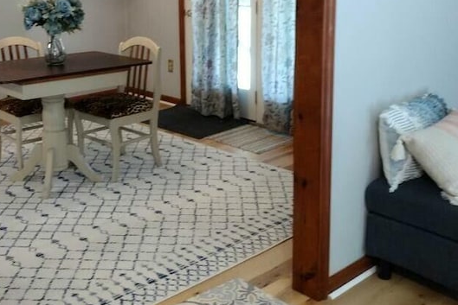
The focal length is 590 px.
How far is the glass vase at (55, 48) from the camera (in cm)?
391.6
